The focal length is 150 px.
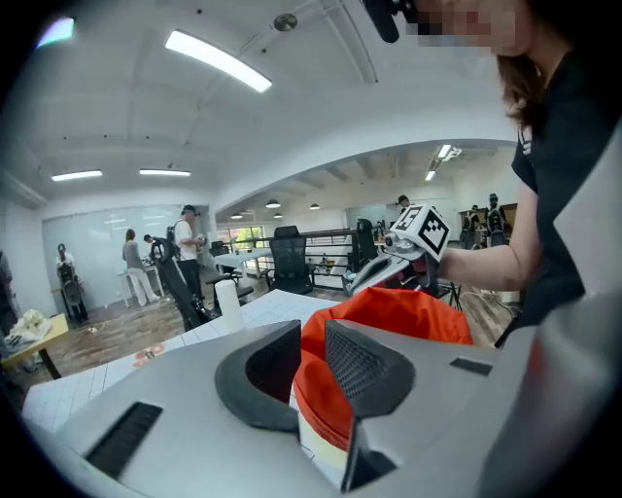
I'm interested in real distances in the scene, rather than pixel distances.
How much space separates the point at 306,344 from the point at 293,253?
6.065 feet

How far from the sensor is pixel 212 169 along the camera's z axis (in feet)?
13.053

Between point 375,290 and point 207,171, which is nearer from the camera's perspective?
point 375,290

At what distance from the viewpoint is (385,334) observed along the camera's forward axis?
76 millimetres

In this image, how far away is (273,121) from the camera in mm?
2577

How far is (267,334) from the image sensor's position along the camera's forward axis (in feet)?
0.280

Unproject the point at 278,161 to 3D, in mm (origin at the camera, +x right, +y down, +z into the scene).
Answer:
(-702, -1822, 2782)

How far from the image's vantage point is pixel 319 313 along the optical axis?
173 mm

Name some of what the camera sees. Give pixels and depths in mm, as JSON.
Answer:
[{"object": "orange fabric", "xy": [408, 311], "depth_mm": 162}]

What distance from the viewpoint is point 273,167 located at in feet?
9.436

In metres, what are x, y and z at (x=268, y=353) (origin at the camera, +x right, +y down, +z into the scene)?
(-0.026, 0.064, 0.076)

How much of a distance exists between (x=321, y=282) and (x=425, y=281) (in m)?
2.472

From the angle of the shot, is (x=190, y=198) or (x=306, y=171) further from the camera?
(x=190, y=198)

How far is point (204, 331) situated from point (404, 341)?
618 mm

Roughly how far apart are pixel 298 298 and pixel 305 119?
10.219 ft

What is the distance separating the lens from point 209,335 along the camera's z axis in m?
0.401

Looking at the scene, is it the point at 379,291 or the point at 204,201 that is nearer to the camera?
the point at 379,291

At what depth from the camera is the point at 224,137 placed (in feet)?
9.665
